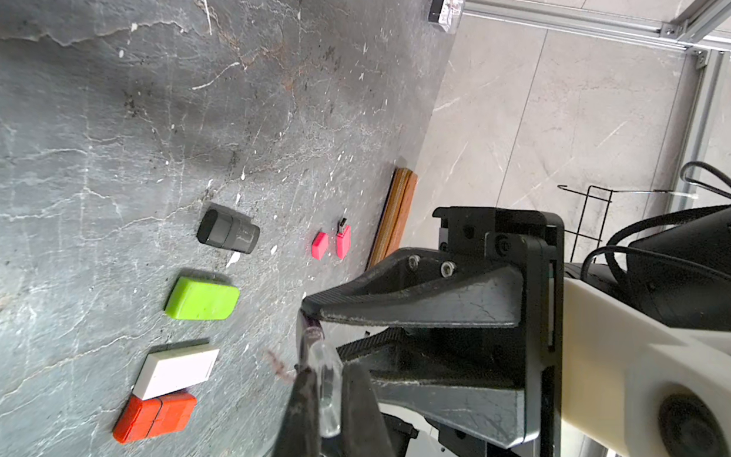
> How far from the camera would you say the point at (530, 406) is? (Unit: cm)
About 16.3 cm
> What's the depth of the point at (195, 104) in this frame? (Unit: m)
About 0.162 m
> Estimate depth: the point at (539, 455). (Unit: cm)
About 17.6 cm
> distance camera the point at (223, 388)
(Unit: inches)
About 11.2 in
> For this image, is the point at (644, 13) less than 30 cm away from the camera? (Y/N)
N
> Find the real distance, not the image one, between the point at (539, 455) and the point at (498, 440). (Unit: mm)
About 26 mm
